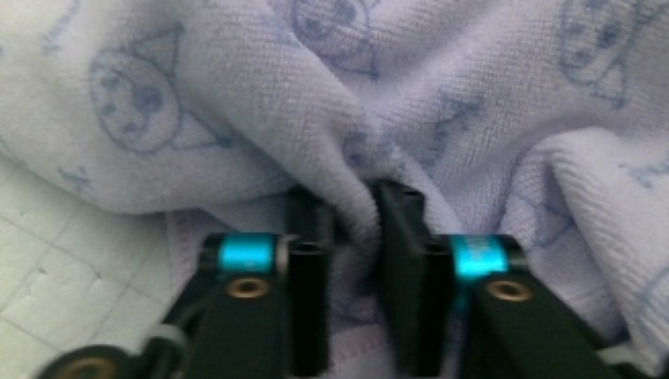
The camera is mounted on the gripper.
Input: Tell me the distance between the camera and point (488, 104). (Unit: cm) Round it. Leave out the unit.
Output: 10
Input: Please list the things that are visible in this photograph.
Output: A pale lavender towel with blue printed drawings, a black two-fingered gripper with bright blue bands, and a whitish surface marked with lines are visible.
Input: how far away is the towel located at (445, 84) from the camera in this shot
(Unit: cm) Round it. Leave out the unit.
Output: 10
Input: What's nearer the camera in this picture, point (141, 202) or point (166, 269)?
Output: point (141, 202)
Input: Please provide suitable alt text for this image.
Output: A black robotic gripper pinches a fold of a pale purple patterned towel.
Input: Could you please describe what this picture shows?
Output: The picture shows a black gripper with its two fingers on either side of a fold of pale lavender cloth, which is printed with blue cartoon designs and lies on a light surface marked with lines.
